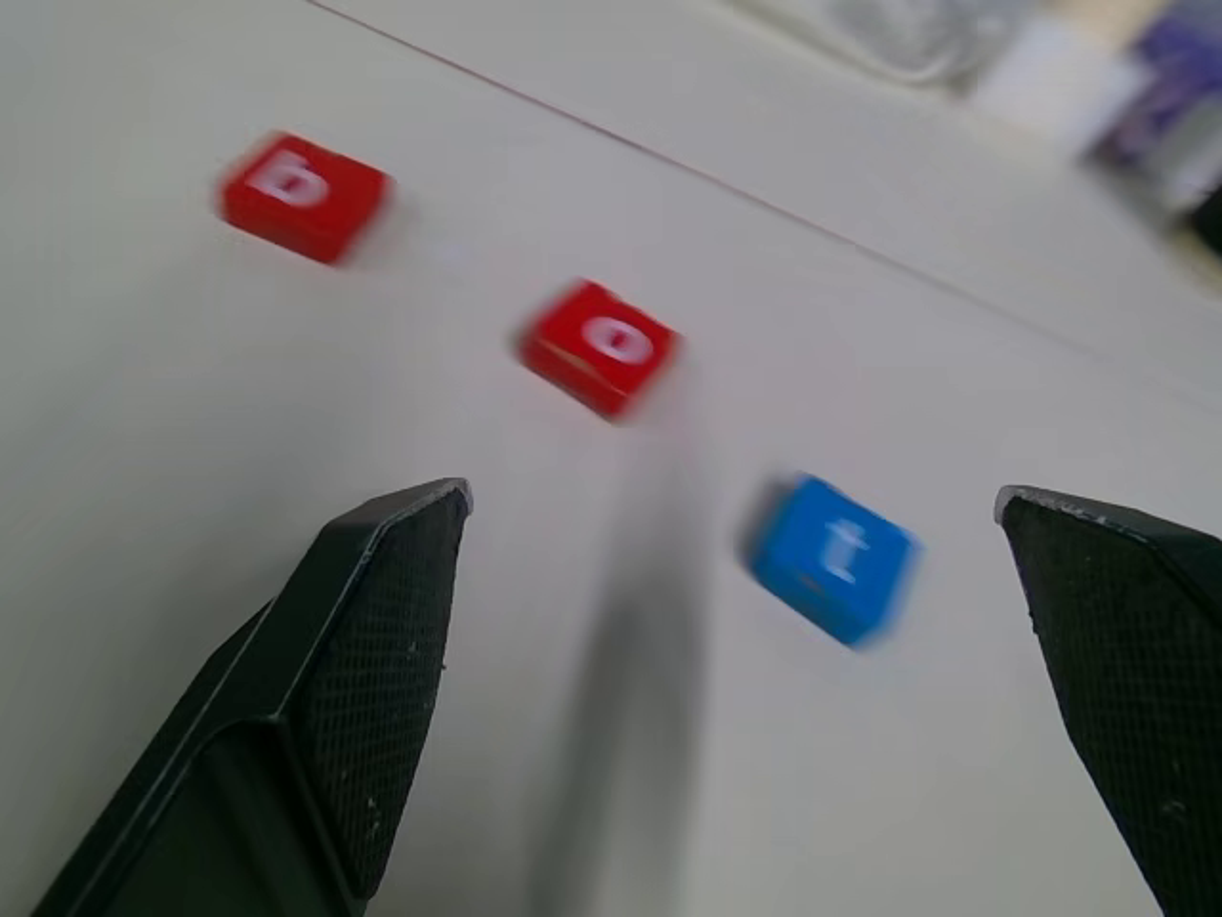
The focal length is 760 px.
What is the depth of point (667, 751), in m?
0.14
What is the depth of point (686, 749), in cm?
13.8
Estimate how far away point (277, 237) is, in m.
0.18
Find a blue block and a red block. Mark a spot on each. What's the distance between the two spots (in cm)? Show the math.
Blue block: at (829, 554), depth ≈ 16.2 cm
Red block: at (308, 199), depth ≈ 18.1 cm
Offset across the image ≈ 14.6 cm
Depth offset = 18.1 - 16.2 = 1.9 cm
Distance = √(offset across the image² + depth offset²) = √(14.6² + 1.9²) = 14.7 cm
